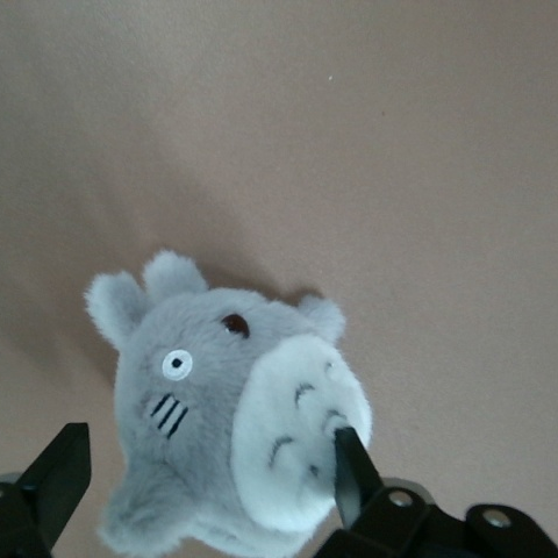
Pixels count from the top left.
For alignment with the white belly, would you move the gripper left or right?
Right
